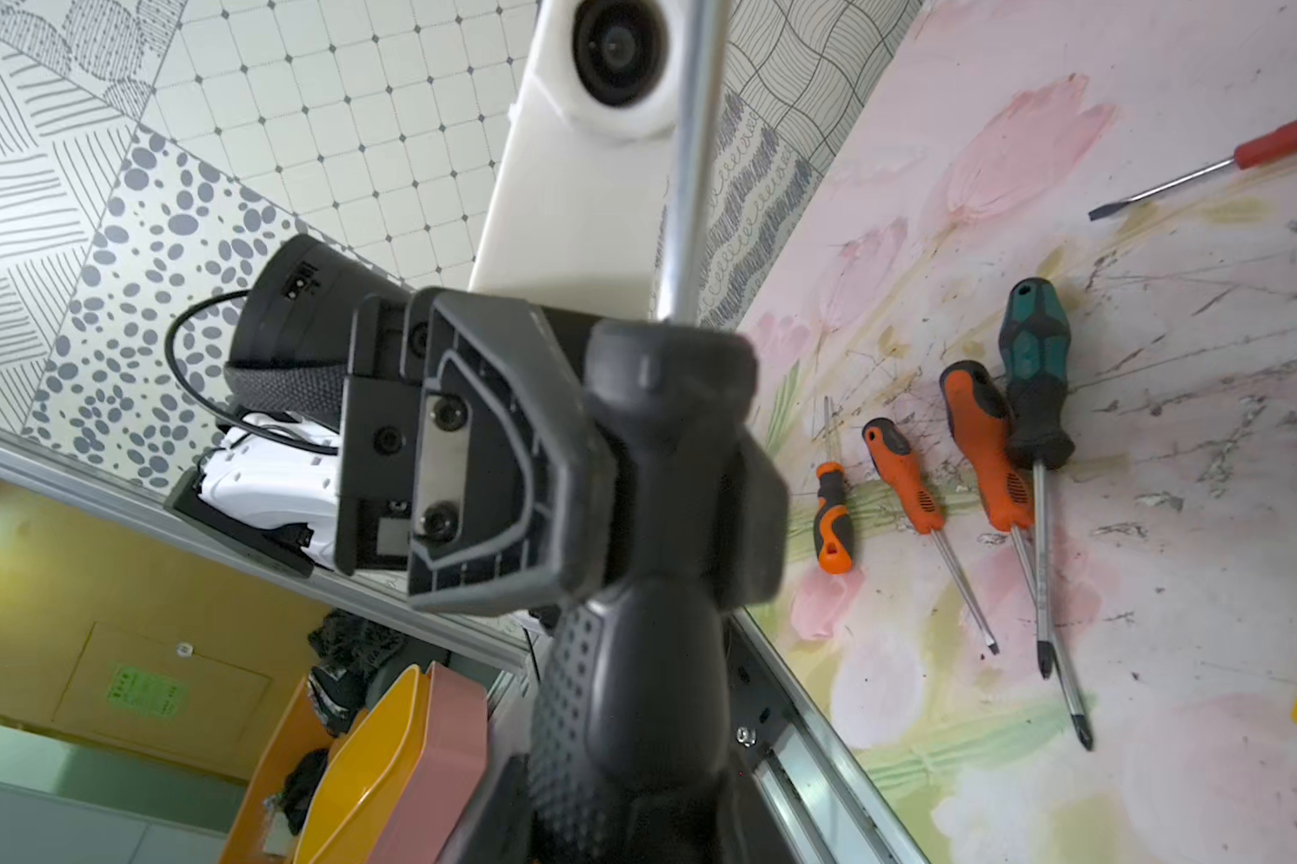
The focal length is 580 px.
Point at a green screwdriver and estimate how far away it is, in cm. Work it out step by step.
Location: (1035, 333)
Opposite edges: (1031, 277), (1053, 665)
Span in the image = √((1053 - 1031)² + (665 - 277)²) = 389 px
Real span ≈ 20.0 cm
Distance = focal length × real span / span in the image = 580 × 20.0 / 389 = 29.8 cm
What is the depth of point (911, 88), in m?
0.574
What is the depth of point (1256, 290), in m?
0.266
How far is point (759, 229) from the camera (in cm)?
69.8
